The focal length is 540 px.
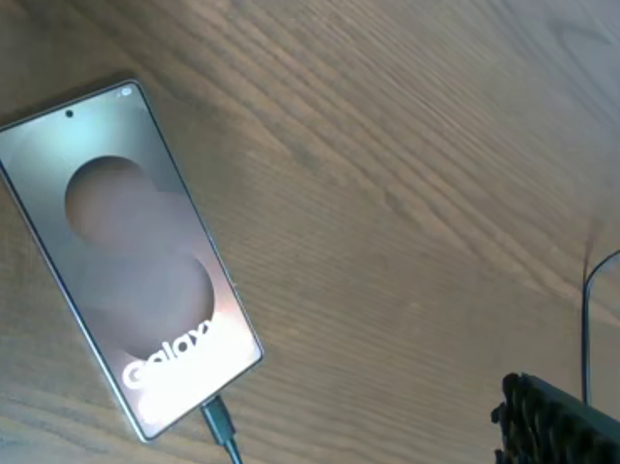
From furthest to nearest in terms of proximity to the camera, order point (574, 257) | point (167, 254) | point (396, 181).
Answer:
point (574, 257)
point (396, 181)
point (167, 254)

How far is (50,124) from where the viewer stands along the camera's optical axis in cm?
23.3

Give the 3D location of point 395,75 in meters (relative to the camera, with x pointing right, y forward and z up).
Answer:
(0.059, 0.389, 0.111)

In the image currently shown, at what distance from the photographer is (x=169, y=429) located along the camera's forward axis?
10.79 inches

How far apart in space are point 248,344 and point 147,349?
2.20 inches

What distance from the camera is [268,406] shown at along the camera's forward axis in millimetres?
311

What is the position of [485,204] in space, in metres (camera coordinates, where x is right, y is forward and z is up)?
(0.137, 0.445, 0.022)

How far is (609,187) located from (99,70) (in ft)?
1.68

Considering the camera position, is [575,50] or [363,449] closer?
[363,449]

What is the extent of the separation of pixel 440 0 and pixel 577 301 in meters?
0.29

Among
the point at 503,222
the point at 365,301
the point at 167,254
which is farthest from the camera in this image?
the point at 503,222

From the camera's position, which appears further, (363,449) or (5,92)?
(363,449)

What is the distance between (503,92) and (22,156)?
38.7 cm

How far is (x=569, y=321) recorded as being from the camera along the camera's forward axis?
51.1 cm

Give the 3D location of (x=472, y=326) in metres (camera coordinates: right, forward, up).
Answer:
(0.120, 0.427, -0.071)

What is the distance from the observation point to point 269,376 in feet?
1.02

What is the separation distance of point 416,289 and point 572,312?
0.674ft

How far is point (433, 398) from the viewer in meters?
0.40

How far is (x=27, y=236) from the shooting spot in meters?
0.23

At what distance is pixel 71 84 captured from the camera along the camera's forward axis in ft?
0.82

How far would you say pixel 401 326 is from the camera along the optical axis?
1.249 feet

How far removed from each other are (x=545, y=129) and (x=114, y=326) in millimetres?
418

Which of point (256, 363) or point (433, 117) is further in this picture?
point (433, 117)
